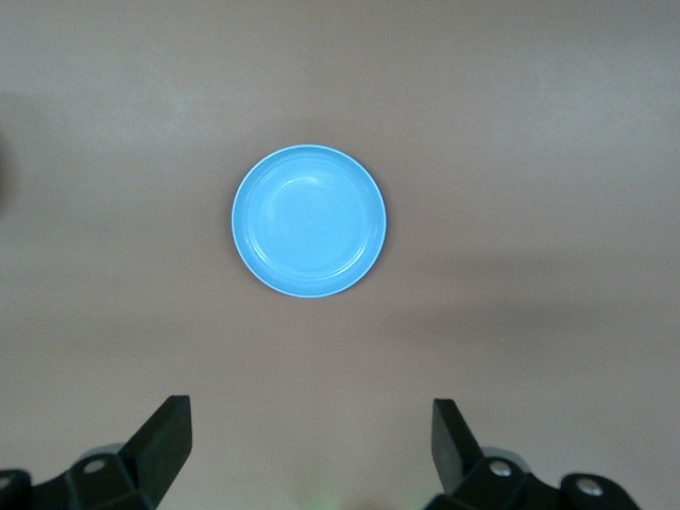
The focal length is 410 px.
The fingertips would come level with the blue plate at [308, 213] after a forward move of 39.3 cm.
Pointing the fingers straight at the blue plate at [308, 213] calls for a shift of 3.0 cm to the left and 7.3 cm up.
